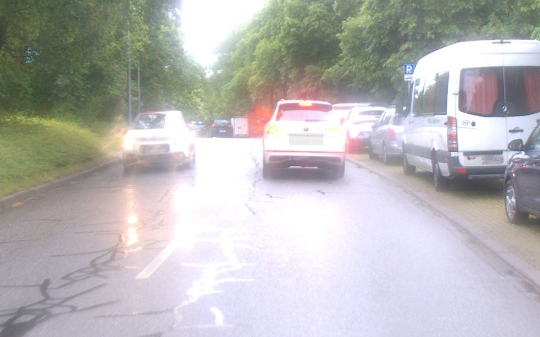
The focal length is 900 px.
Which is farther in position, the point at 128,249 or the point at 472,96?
the point at 472,96

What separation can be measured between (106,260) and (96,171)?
48.0 ft

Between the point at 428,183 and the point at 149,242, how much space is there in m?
9.05

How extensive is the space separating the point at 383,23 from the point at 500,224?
2779cm

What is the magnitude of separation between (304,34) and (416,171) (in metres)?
41.5

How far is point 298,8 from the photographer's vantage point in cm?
6243

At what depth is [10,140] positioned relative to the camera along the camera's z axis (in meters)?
20.9

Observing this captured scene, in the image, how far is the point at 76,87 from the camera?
1506 inches

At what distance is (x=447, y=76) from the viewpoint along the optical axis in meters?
14.8

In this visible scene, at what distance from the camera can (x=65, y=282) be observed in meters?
8.47

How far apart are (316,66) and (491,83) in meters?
48.2

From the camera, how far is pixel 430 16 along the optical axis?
3706cm

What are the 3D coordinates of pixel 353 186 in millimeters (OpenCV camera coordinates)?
(1673, 349, 17994)

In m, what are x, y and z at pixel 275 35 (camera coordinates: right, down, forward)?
(0.39, -9.97, 70.71)

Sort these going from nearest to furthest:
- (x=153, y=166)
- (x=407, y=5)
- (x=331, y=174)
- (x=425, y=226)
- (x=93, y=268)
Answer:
(x=93, y=268) < (x=425, y=226) < (x=331, y=174) < (x=153, y=166) < (x=407, y=5)

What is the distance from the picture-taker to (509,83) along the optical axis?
59.1 ft

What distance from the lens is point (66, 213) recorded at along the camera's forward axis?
1432 centimetres

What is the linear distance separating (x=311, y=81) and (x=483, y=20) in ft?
72.4

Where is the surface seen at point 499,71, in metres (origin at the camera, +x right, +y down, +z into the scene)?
(3.89, -1.56, 14.97)

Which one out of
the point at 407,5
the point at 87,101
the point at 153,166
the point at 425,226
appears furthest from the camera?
the point at 87,101

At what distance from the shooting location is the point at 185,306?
712 centimetres

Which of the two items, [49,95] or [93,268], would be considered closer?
[93,268]

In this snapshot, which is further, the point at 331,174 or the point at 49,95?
the point at 49,95
